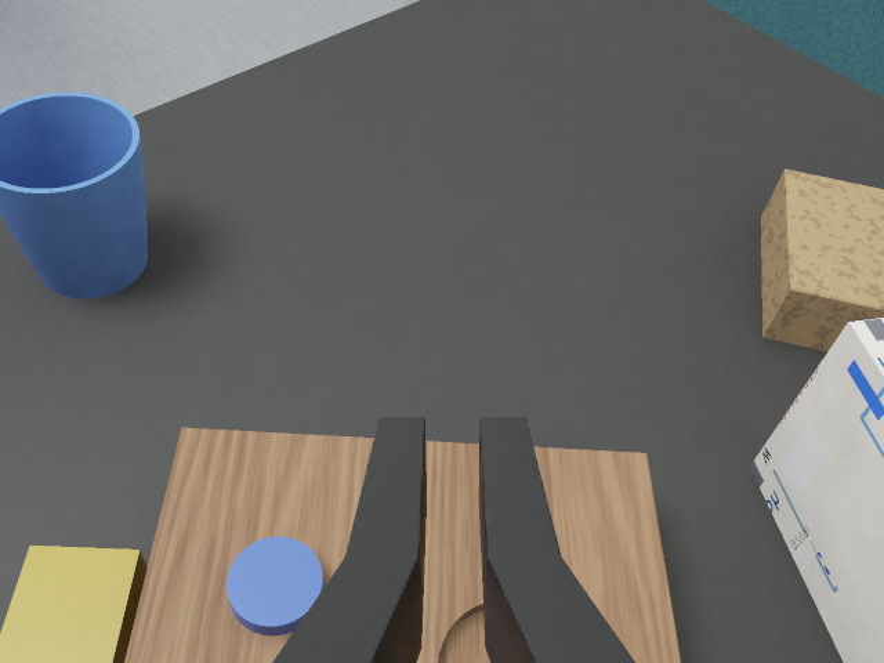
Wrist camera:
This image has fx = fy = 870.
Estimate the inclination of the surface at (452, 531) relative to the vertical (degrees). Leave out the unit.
90
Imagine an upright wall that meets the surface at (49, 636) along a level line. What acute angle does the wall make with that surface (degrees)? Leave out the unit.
90
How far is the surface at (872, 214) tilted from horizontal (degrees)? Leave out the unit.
0
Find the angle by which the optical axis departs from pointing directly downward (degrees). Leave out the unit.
40
